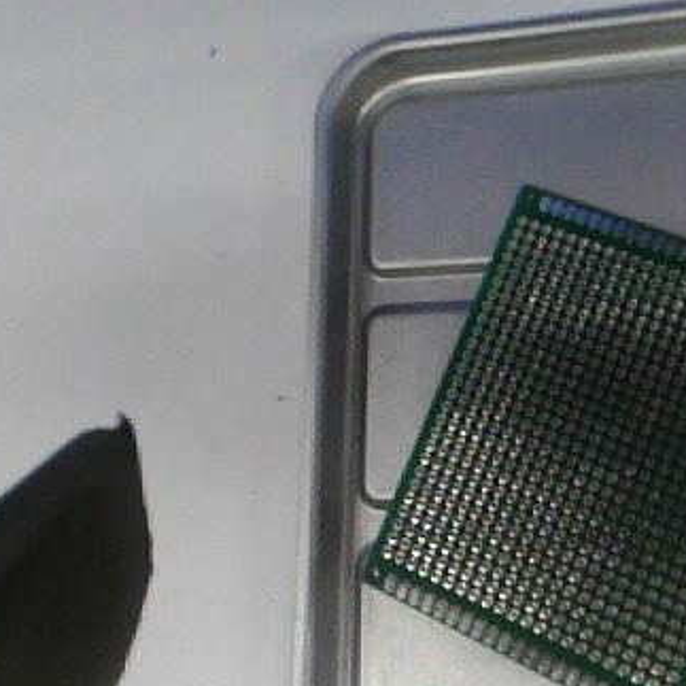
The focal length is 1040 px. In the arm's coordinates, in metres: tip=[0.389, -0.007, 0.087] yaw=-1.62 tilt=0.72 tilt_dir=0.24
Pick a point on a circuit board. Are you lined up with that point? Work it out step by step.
Circuit board: pixel (602, 455)
Going straight down, the gripper lands at: (572, 517)
Gap right in the picture ≈ 0.006 m
Gap up in the picture ≈ 0.010 m
Picture right, in the arm's axes = (cos(yaw), sin(yaw)) = (cos(-1.62), sin(-1.62)) = (-0.049, -0.999)
Picture up, in the arm's axes = (-sin(yaw), cos(yaw)) = (0.999, -0.049)
Move = gap right · picture right + gap up · picture up = 0.006 · (-0.049, -0.999) + 0.010 · (0.999, -0.049) = (0.010, -0.006) m
Target = tip + move = (0.389, -0.007) + (0.010, -0.006) = (0.399, -0.013) m
Length of the move = √(0.010² + (-0.006)²) = 0.012 m
Lined up (within 0.02 m)? 0.012 < 0.02, so yes
